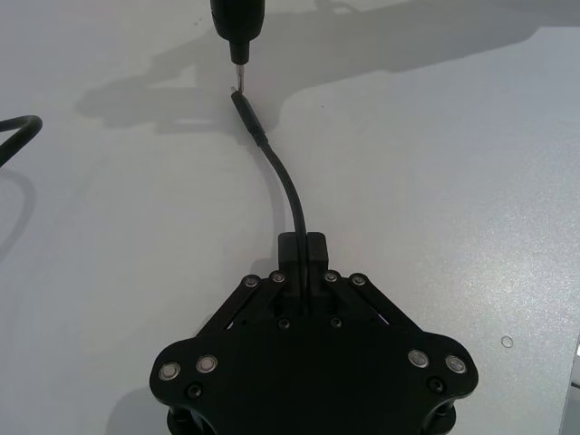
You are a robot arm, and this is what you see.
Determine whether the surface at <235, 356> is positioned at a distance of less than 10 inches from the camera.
yes
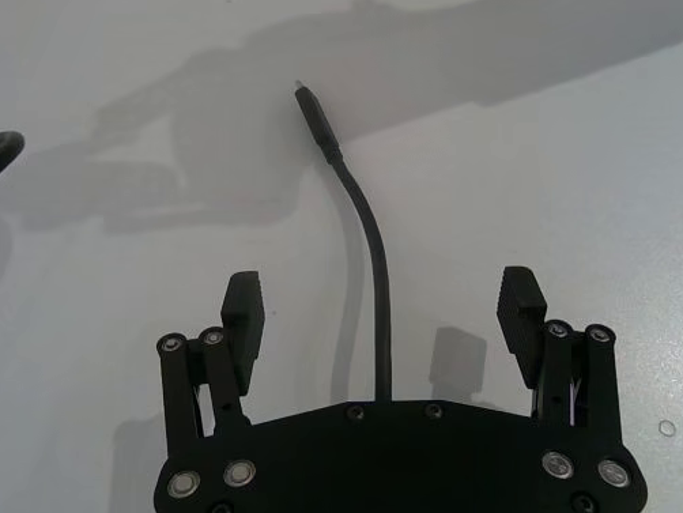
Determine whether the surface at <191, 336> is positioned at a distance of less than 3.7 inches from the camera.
no
